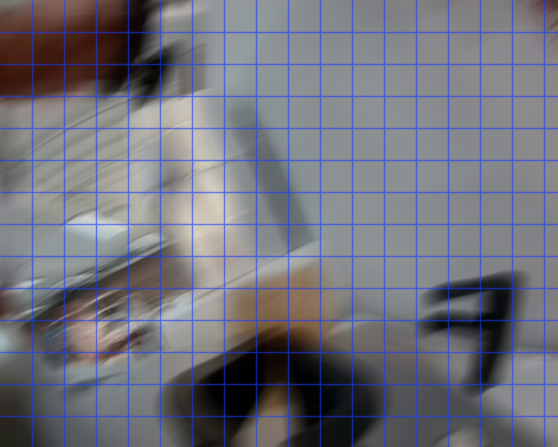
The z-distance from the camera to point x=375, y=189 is 30.2 centimetres.
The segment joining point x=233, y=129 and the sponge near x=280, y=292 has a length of 61.4 centimetres.
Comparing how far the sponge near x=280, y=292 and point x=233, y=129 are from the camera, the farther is point x=233, y=129.
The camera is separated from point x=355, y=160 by 31.8 centimetres.
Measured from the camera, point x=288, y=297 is 10.9 centimetres away.
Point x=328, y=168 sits 38.3 centimetres from the camera.
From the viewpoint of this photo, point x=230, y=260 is 47.3 centimetres away.
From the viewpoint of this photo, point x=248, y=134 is 61.6 centimetres away.
